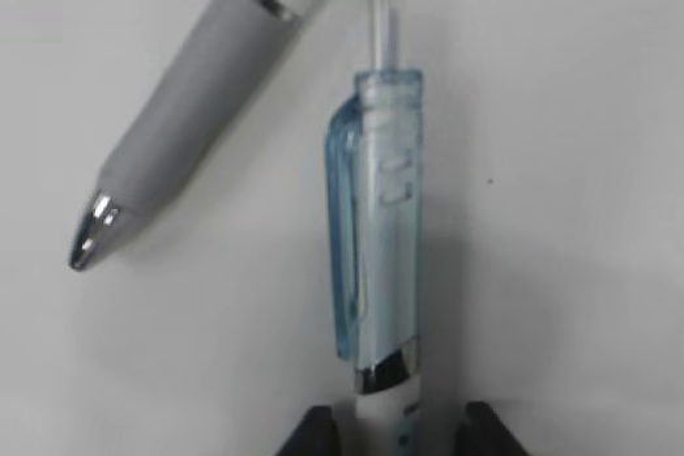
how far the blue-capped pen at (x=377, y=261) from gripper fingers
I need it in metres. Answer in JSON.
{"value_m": 0.036}
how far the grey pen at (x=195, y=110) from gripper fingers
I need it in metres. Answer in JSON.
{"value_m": 0.065}
